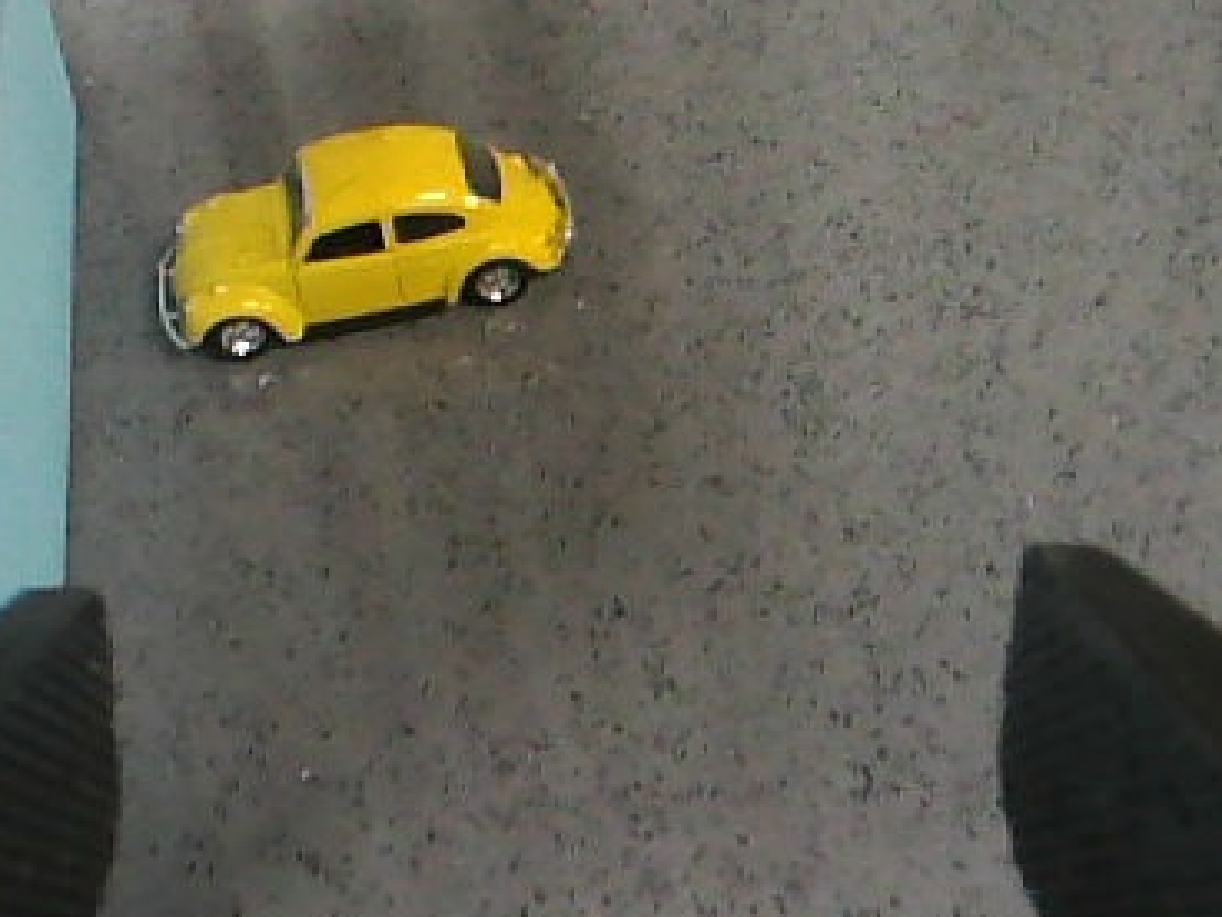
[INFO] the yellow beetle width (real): 4.9 centimetres
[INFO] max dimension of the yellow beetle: 10.9 centimetres
